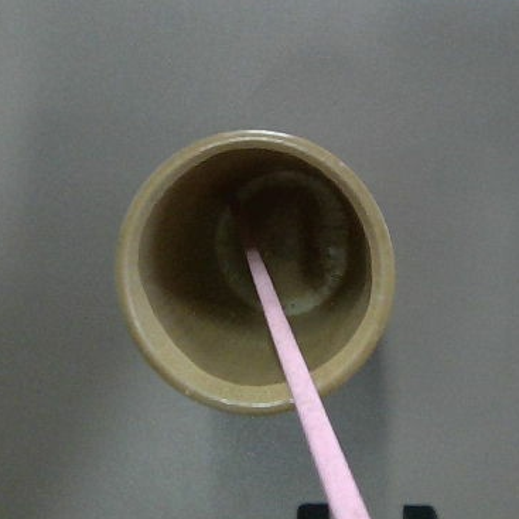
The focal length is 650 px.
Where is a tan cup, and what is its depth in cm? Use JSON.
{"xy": [139, 341], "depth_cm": 19.3}
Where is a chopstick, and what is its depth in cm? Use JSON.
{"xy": [287, 350], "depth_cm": 20.0}
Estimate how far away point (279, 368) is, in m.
0.21
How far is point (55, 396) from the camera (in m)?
0.32
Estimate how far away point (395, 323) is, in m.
0.32
